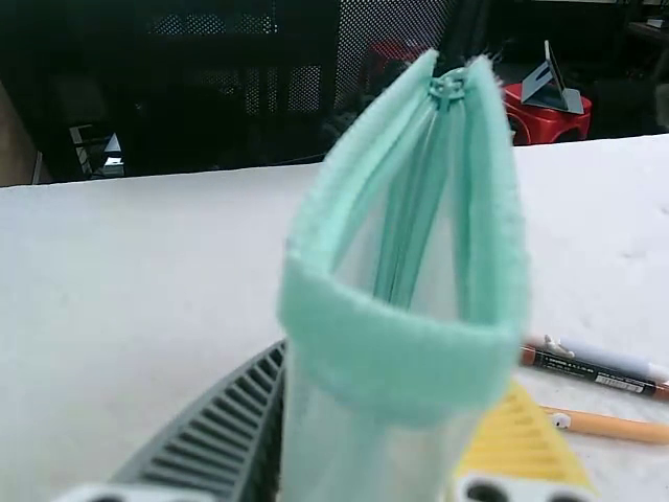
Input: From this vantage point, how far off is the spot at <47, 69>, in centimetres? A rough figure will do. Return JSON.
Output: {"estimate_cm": 146}
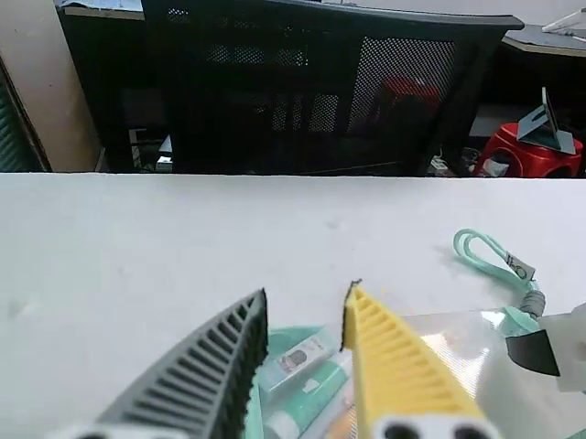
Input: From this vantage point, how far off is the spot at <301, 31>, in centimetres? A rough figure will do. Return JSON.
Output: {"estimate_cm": 49}
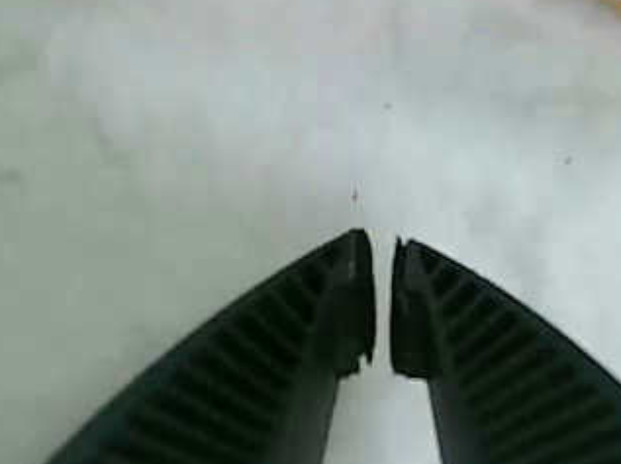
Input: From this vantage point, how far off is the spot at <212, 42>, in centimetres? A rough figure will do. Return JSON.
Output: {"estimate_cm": 15}
